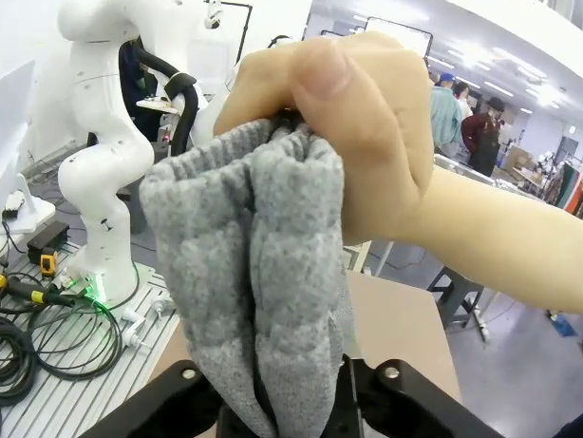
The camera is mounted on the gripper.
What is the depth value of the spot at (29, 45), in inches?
The camera sees the spot at (29, 45) at a depth of 73.2 inches.

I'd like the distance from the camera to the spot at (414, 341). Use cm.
The spot at (414, 341) appears at a camera distance of 71.3 centimeters.

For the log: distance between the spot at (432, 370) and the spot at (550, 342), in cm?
The spot at (432, 370) and the spot at (550, 342) sit about 257.4 centimeters from each other.

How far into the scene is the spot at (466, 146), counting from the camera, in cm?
The distance from the camera to the spot at (466, 146) is 358.0 centimeters.

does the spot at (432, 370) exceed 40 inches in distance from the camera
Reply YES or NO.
NO

